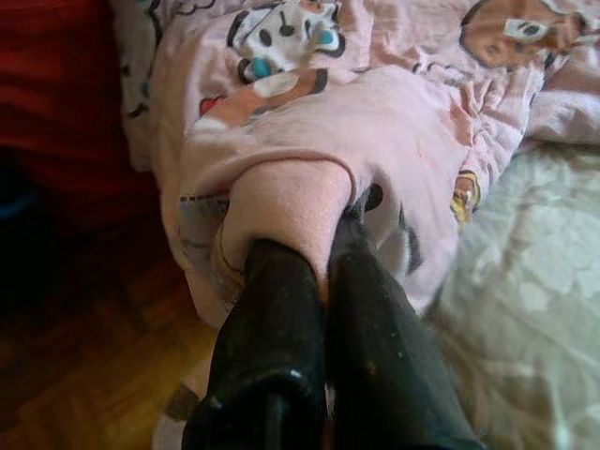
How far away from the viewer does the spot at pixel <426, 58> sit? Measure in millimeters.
About 487mm.
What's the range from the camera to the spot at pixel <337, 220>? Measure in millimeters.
About 80mm.
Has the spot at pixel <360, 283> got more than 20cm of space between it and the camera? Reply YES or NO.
NO.
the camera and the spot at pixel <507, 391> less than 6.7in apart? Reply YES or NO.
NO.
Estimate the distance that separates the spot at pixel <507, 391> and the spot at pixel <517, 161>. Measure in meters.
About 0.256m.
